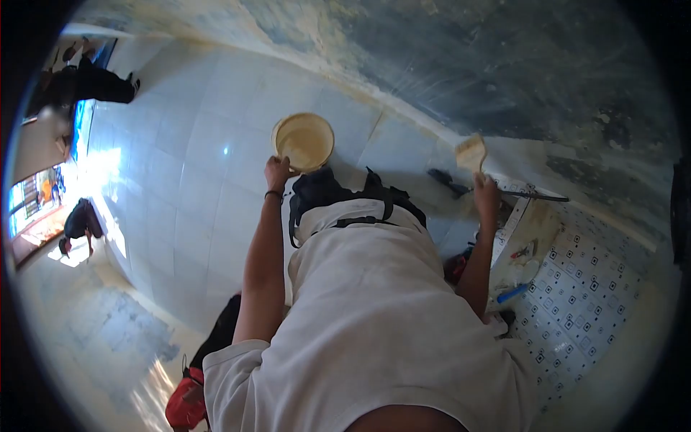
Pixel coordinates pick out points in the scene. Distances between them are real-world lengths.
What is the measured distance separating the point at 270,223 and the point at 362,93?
1.025 m

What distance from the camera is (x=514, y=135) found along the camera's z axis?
579 mm

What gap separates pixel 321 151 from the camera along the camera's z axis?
2.540 feet

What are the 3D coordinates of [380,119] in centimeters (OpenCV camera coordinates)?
(17.7, -56.8, 123.1)

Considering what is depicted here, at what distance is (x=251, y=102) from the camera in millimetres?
1171

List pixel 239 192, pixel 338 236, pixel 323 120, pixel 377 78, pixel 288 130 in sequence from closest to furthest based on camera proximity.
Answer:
pixel 338 236
pixel 323 120
pixel 288 130
pixel 377 78
pixel 239 192

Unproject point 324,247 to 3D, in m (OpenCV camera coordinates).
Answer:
(-0.047, 0.060, 0.394)

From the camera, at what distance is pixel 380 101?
3.882ft

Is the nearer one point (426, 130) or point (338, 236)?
point (338, 236)

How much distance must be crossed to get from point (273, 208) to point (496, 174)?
52.17 inches

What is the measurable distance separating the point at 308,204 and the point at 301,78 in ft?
3.240

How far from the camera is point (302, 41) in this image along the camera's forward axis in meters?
0.711

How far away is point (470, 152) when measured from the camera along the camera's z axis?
20.93 inches

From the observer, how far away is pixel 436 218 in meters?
1.470

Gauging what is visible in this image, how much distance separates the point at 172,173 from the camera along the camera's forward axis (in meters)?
1.261

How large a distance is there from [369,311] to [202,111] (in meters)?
1.597

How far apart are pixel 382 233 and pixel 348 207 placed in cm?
13.4

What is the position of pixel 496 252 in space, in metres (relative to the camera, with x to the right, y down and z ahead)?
(0.785, 0.206, 0.993)

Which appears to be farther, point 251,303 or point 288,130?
point 288,130

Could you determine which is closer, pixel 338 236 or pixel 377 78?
pixel 338 236

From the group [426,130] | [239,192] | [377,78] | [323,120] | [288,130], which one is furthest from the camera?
[239,192]

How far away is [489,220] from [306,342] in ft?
1.392

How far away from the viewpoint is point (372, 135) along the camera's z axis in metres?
1.263
